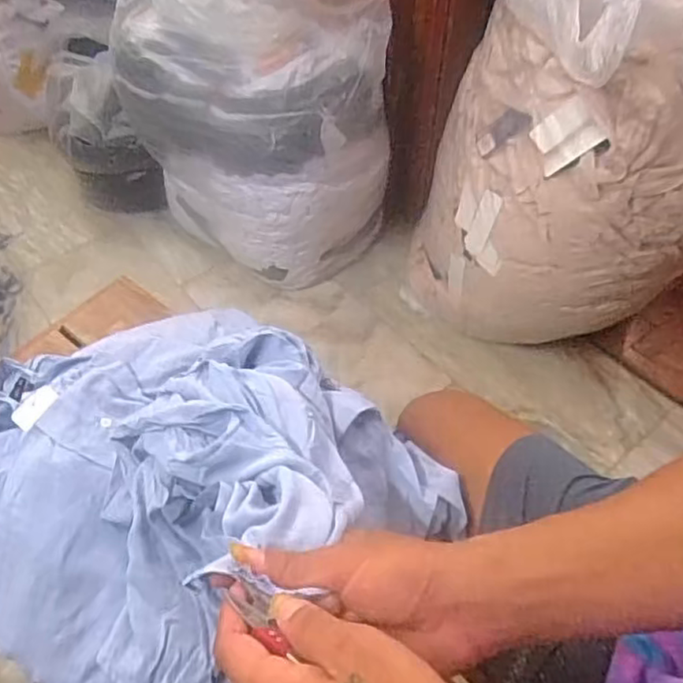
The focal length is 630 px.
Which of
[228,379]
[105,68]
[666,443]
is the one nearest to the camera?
[228,379]

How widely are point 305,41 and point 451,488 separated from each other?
2.872 feet

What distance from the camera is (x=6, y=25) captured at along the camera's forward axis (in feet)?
5.191

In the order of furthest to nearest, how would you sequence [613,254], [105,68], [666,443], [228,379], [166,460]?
1. [105,68]
2. [666,443]
3. [613,254]
4. [228,379]
5. [166,460]

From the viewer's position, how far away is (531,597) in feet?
1.221

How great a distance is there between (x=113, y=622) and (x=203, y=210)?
1.050m

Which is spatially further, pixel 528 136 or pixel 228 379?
pixel 528 136

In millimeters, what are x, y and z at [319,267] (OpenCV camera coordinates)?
(-55, -173, 1443)

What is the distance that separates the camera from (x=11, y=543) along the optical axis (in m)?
0.552

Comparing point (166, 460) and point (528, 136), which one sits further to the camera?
point (528, 136)

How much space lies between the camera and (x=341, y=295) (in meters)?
1.488

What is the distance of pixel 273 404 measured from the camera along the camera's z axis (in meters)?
0.562

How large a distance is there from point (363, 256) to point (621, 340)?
1.857 ft

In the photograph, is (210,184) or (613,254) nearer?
(613,254)

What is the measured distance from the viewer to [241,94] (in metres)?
1.156

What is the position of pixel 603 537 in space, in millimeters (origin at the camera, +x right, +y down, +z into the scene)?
(142, 105, 383)

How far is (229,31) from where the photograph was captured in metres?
1.101

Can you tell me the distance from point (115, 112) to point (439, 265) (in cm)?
87.5

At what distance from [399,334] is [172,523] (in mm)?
902

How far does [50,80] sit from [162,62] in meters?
0.570

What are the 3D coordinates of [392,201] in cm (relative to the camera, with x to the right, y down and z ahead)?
(11.6, -33.2, 147.2)

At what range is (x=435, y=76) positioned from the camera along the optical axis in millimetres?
1300

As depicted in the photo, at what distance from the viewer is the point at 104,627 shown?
20.64 inches
